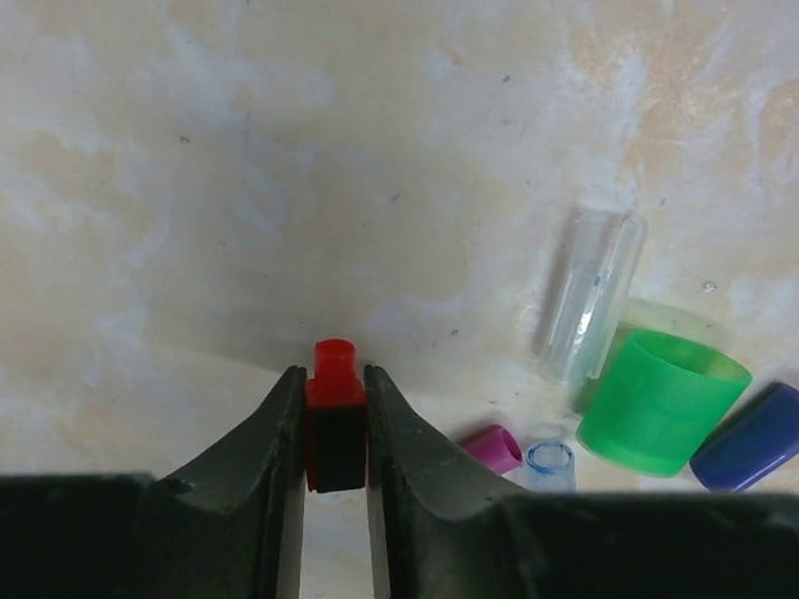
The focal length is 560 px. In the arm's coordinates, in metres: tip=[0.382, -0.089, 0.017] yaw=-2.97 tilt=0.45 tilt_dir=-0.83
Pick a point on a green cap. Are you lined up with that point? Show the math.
Green cap: pixel (663, 399)
Spot straight below the gripper: (336, 381)
Gap right in the picture ≈ 0.076 m
Gap up in the picture ≈ 0.011 m, after correcting for the viewing angle (in raw pixels, the point is below the landing spot)
Picture right, in the arm's axes = (cos(yaw), sin(yaw)) = (cos(-2.97), sin(-2.97)) = (-0.985, -0.171)
Picture up, in the arm's axes = (-sin(yaw), cos(yaw)) = (0.171, -0.985)
Move = gap right × picture right + gap up × picture up = 0.076 × (-0.985, -0.171) + 0.011 × (0.171, -0.985) = (-0.073, -0.024) m
Goal = tip + move = (0.382, -0.089) + (-0.073, -0.024) = (0.309, -0.113) m
Distance to move = √((-0.073)² + (-0.024)²) = 0.077 m
Lined up (within 0.02 m)? 0.077 ≥ 0.02, so no
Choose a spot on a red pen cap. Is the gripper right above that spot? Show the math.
Red pen cap: pixel (335, 360)
Spot straight below the gripper: (336, 381)
Gap right in the picture ≈ 0.001 m
Gap up in the picture ≈ 0.011 m
Picture right, in the arm's axes = (cos(yaw), sin(yaw)) = (cos(-2.97), sin(-2.97)) = (-0.985, -0.171)
Picture up, in the arm's axes = (-sin(yaw), cos(yaw)) = (0.171, -0.985)
Move = gap right × picture right + gap up × picture up = 0.001 × (-0.985, -0.171) + 0.011 × (0.171, -0.985) = (0.001, -0.011) m
Goal = tip + move = (0.382, -0.089) + (0.001, -0.011) = (0.383, -0.100) m
Distance to move = √(0.001² + (-0.011)²) = 0.011 m
Lined up (within 0.02 m)? 0.011 < 0.02, so yes
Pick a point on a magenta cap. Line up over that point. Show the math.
Magenta cap: pixel (492, 447)
Spot straight below the gripper: (336, 381)
Gap right in the picture ≈ 0.042 m
Gap up in the picture ≈ -0.014 m
Picture right, in the arm's axes = (cos(yaw), sin(yaw)) = (cos(-2.97), sin(-2.97)) = (-0.985, -0.171)
Picture up, in the arm's axes = (-sin(yaw), cos(yaw)) = (0.171, -0.985)
Move = gap right × picture right + gap up × picture up = 0.042 × (-0.985, -0.171) + (-0.014) × (0.171, -0.985) = (-0.044, 0.007) m
Goal = tip + move = (0.382, -0.089) + (-0.044, 0.007) = (0.338, -0.082) m
Distance to move = √((-0.044)² + 0.007²) = 0.045 m
Lined up to begin with (within 0.02 m)? 0.045 ≥ 0.02, so no
